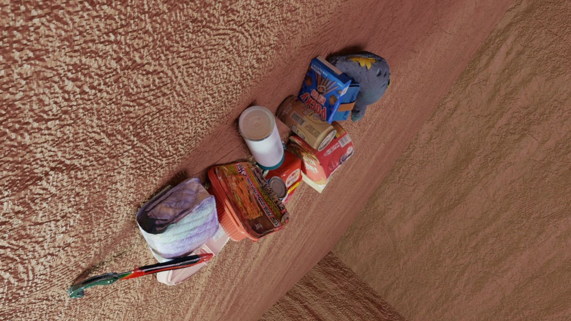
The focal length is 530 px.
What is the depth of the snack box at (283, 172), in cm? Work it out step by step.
Edges: (301, 160), (275, 193)
Actual size ~ 10.0 cm
Size in pixels = sqrt((301 - 275)**2 + (193 - 160)**2) = 42 px
Distance = focal length * actual size / size in pixels = 530 * 10.0 / 42 = 126.2 cm
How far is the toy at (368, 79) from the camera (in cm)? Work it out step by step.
Edges: (330, 55), (358, 121)
Actual size ~ 16.7 cm
Size in pixels = sqrt((358 - 330)**2 + (121 - 55)**2) = 72 px
Distance = focal length * actual size / size in pixels = 530 * 16.7 / 72 = 122.9 cm
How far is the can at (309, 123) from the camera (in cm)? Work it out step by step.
Edges: (280, 103), (329, 142)
Actual size ~ 12.7 cm
Size in pixels = sqrt((329 - 280)**2 + (142 - 103)**2) = 63 px
Distance = focal length * actual size / size in pixels = 530 * 12.7 / 63 = 106.8 cm
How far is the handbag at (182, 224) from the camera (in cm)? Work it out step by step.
Edges: (144, 238), (215, 201)
Actual size ~ 14.5 cm
Size in pixels = sqrt((215 - 144)**2 + (238 - 201)**2) = 80 px
Distance = focal length * actual size / size in pixels = 530 * 14.5 / 80 = 96.1 cm
